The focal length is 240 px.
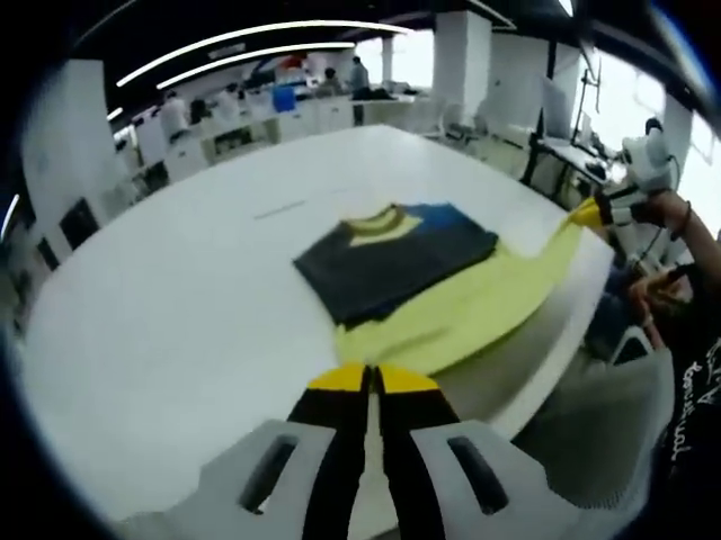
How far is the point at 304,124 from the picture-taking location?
1992 millimetres

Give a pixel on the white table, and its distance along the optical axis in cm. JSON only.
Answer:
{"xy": [169, 326], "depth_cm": 29.1}

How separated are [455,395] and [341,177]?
57.3 centimetres

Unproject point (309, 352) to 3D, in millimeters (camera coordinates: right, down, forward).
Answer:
(-74, 106, 274)

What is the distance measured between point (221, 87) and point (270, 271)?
6506 millimetres

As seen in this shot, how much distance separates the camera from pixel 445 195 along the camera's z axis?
0.542 m

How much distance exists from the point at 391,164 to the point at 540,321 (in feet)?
1.913

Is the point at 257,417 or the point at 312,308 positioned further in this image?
the point at 312,308

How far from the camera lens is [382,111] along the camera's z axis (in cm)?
237.9

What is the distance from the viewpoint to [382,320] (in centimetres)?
29.9

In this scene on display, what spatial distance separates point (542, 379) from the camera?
221 mm

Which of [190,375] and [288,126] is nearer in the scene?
[190,375]

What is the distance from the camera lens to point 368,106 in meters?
2.309

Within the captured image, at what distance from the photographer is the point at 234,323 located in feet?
0.992

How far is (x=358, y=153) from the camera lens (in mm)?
754

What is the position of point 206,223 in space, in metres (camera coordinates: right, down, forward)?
(-0.409, -0.107, 0.494)

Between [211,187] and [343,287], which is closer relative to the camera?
[343,287]

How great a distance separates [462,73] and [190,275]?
445.8 centimetres
